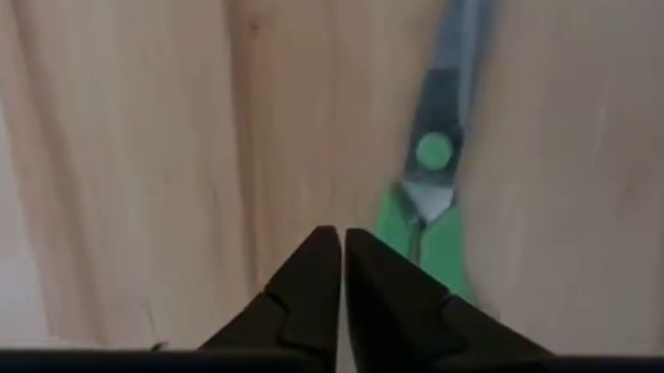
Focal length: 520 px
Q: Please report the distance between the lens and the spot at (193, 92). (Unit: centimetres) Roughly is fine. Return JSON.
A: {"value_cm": 17}
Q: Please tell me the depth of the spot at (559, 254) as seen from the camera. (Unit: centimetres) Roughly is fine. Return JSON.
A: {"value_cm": 17}
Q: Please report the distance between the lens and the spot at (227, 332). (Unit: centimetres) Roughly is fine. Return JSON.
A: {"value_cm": 6}
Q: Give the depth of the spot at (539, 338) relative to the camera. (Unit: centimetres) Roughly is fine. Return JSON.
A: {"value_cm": 19}
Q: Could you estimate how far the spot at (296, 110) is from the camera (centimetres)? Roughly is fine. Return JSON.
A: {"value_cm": 17}
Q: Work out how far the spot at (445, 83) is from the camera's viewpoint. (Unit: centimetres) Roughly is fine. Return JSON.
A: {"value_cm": 16}
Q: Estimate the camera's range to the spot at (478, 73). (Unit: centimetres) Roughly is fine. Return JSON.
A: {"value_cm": 16}
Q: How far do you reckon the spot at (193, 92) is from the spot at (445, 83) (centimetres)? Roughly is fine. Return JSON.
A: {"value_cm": 8}
